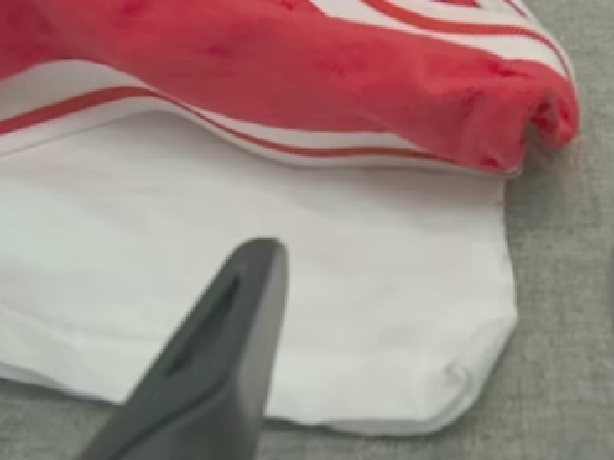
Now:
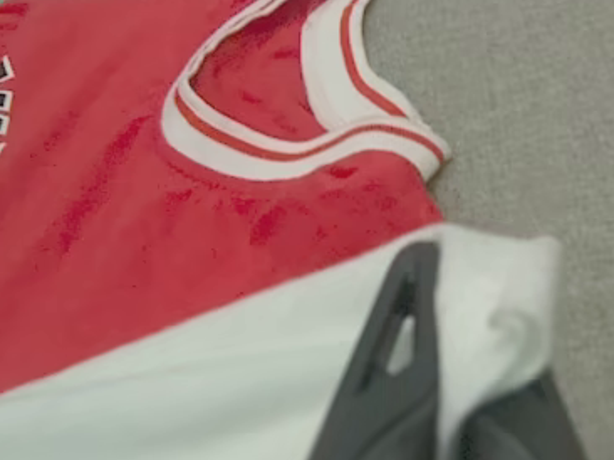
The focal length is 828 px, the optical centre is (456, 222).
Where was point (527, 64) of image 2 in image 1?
out of view
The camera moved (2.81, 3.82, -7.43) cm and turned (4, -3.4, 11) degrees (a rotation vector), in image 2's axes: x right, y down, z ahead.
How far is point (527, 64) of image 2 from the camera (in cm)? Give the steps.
In image 1: out of view, so can't triangulate
Depth by eye ≈ 25.2 cm
